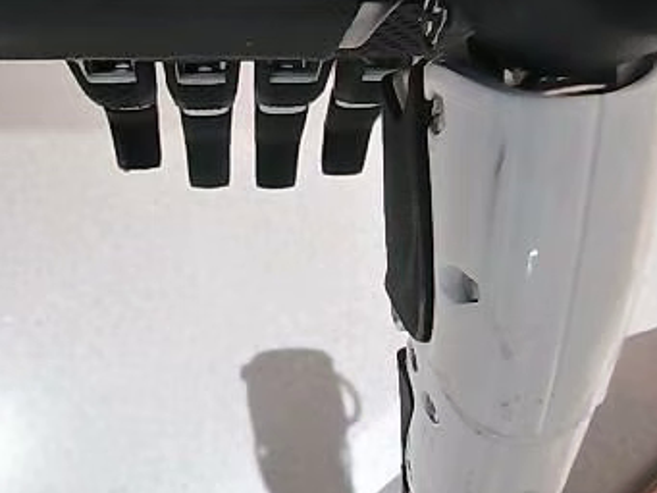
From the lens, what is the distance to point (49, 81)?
703 mm

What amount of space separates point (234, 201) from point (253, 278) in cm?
8.9

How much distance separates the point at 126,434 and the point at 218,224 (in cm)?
22.2

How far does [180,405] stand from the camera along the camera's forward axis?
1.858 ft

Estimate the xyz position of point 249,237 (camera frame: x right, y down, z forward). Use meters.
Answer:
(-0.082, -0.008, 0.634)

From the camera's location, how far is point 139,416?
561mm

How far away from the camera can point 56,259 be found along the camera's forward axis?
24.24 inches

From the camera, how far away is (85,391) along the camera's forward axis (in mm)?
567

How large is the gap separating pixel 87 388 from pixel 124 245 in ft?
0.480

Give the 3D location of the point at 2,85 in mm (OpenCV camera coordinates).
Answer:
(-389, -192, 700)

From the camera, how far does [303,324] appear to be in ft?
1.969

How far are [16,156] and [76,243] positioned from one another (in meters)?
0.136

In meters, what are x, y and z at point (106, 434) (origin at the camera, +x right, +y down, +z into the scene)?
(-0.202, 0.171, 0.553)

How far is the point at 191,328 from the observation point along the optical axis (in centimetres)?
59.5

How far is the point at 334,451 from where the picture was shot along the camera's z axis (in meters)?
0.558

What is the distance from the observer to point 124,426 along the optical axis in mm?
557
